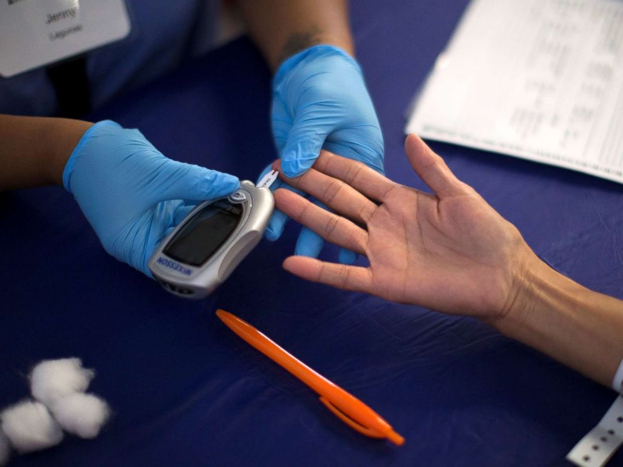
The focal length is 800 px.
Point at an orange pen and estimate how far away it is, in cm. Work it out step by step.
Position in the image: (316, 383)
Endpoints: (218, 309), (399, 445)
Span in pixels = √((399 - 218)² + (445 - 309)²) = 226 px
Actual span ≈ 13.6 cm
Depth = focal length × actual span / span in pixels = 800 × 13.6 / 226 = 48.1 cm
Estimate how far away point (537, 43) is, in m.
0.712
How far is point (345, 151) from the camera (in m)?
0.579
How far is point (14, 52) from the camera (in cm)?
57.9
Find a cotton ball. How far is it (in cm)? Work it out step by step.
Position in the image: (58, 379)
Endpoints: (30, 387), (92, 370)
Span in pixels = √((92 - 30)² + (387 - 370)²) = 64 px
Actual span ≈ 4.0 cm
Depth = focal length × actual span / span in pixels = 800 × 4.0 / 64 = 50.0 cm
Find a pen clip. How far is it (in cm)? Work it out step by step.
Position in the image: (351, 420)
Endpoints: (320, 400), (382, 437)
Span in pixels = √((382 - 320)² + (437 - 400)²) = 72 px
Actual span ≈ 4.2 cm
Depth = focal length × actual span / span in pixels = 800 × 4.2 / 72 = 46.7 cm
